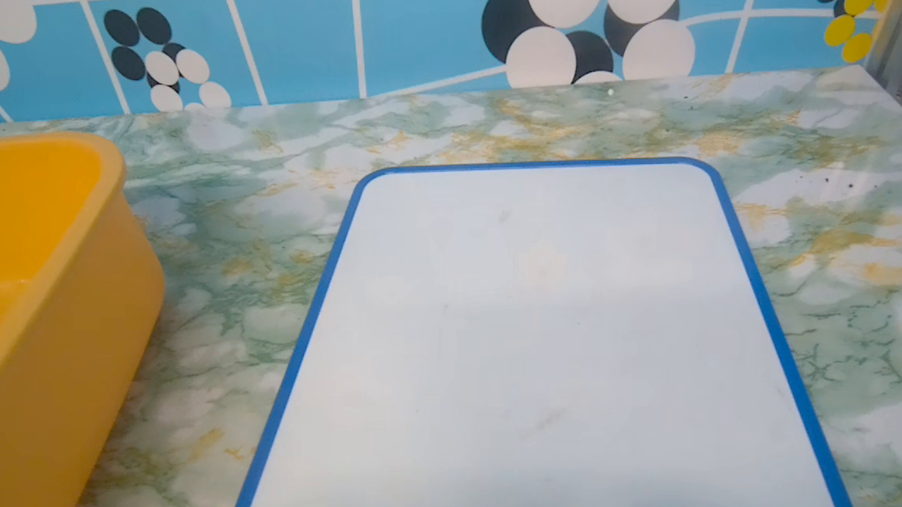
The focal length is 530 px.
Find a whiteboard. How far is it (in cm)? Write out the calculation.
Position in the image: (541, 483)
Edges: (246, 480), (838, 476)
Size in pixels = √((838 - 246)² + (480 - 476)²) = 592 px
Actual size ≈ 20.9 cm
Depth = focal length · actual size / size in pixels = 530 · 20.9 / 592 = 18.7 cm
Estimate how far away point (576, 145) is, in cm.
34.9
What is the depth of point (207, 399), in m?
0.225
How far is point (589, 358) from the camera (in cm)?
22.3
